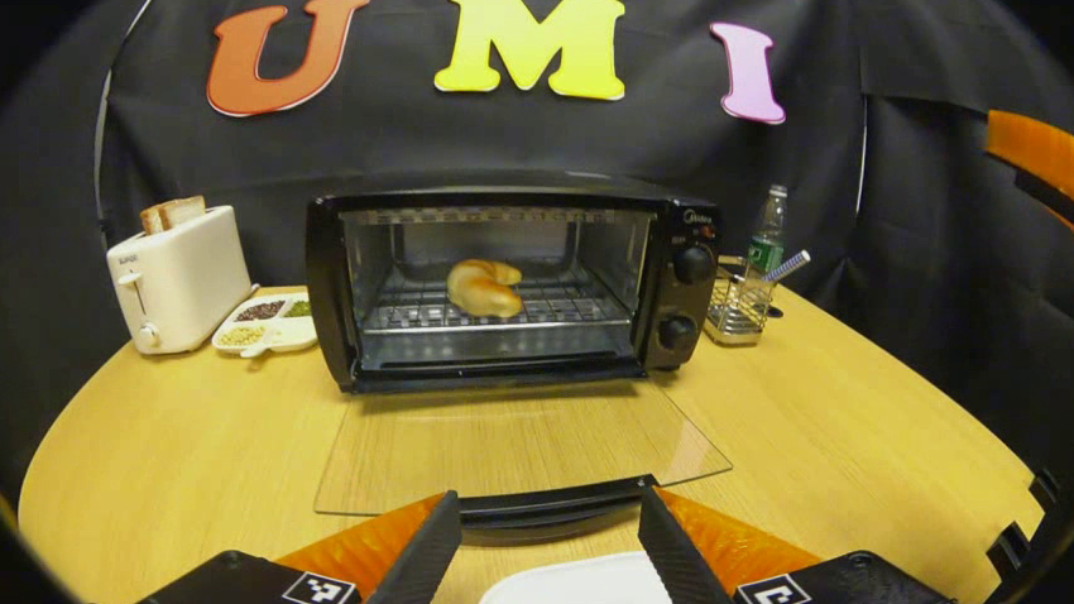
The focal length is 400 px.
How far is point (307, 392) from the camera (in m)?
0.316
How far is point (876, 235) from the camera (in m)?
0.724
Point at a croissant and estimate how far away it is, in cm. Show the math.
Location: (478, 278)
Edges: (447, 286), (511, 289)
Size in the image = sqrt((511 - 447)^2 + (289 - 286)^2) = 64 px
Actual size: about 5.4 cm
Distance from the camera = focal length * actual size / size in the image = 400 * 5.4 / 64 = 33.8 cm
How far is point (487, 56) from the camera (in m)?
0.523
